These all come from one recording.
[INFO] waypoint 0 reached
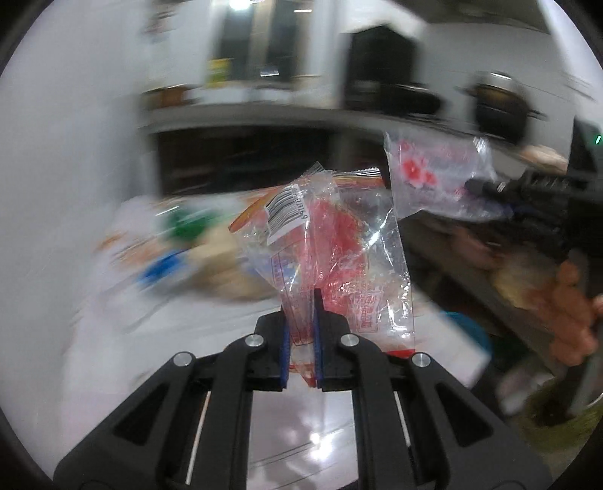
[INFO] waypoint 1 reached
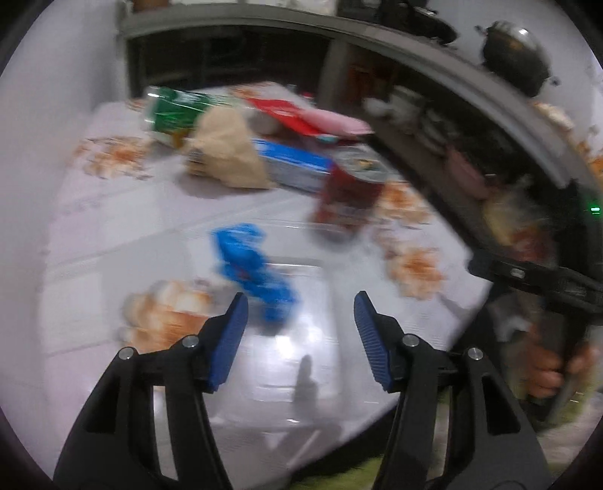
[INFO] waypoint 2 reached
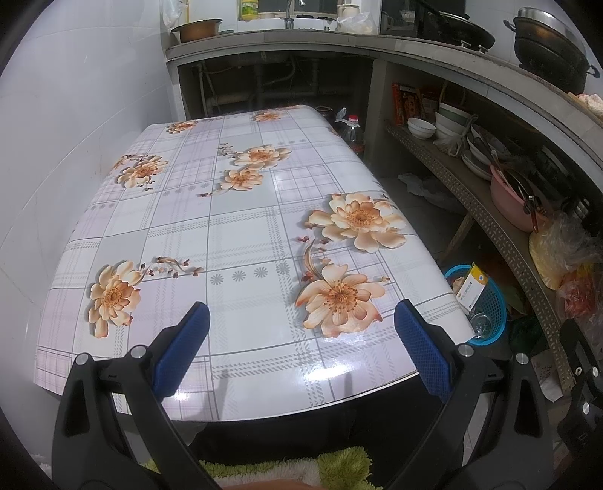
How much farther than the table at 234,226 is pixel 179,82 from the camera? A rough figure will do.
The gap is 55 cm.
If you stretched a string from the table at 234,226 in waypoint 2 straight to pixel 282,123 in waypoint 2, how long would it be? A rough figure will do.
Roughly 39 cm.
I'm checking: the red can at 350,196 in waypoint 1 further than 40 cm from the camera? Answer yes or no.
no
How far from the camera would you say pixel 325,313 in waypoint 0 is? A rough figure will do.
It's 10 cm away.
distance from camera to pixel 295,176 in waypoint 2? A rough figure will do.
Roughly 38 cm from the viewpoint.
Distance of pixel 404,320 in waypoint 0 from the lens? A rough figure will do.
12 cm.
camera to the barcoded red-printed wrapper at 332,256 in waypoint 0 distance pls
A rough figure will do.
Looks like 14 cm.
